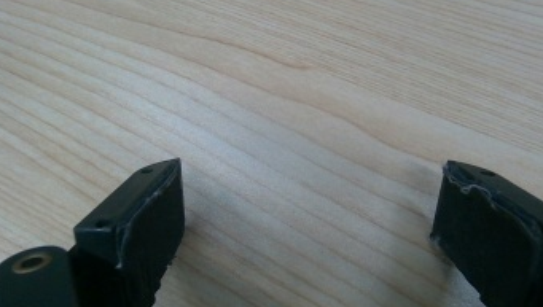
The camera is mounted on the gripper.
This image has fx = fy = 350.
Tell me how far into the scene the surface at (247, 139) sits, measured from the camera. Measure in centimeters. Reply in plain English.
Answer:
The surface at (247, 139) is at a depth of 12.1 cm.
What's the depth of the surface at (48, 193) in this frame in centimeters? Reply in plain English.
Answer:
The surface at (48, 193) is at a depth of 11.1 cm.
how far between the surface at (220, 139) and the surface at (247, 139)
Measure in centimeters. Reply in plain English.
Answer:
The straight-line distance between the surface at (220, 139) and the surface at (247, 139) is 0.9 cm.
What depth does the camera see the surface at (375, 237) at in centimeters? Reply in plain English.
Answer:
From where the picture was taken, the surface at (375, 237) is about 10.3 cm away.
Of the surface at (220, 139) and the surface at (346, 23), which has the smaller depth? Reply in plain English.
Answer:
When the surface at (220, 139) and the surface at (346, 23) are compared by distance to the camera, the closer is the surface at (220, 139).
At what distance from the camera does the surface at (314, 299) appear in centimeters? Reply in plain English.
Answer:
The surface at (314, 299) is at a depth of 9.5 cm.
The surface at (375, 237) is how far from the surface at (48, 193) in centimeters? Reply in plain English.
Answer:
distance from the surface at (48, 193) to the surface at (375, 237) is roughly 10.4 cm
how far apart the surface at (113, 186) and the surface at (346, 23)
Measure in centimeters. Reply in plain English.
Answer:
The surface at (346, 23) lies at a distance from the surface at (113, 186) of about 11.3 cm.
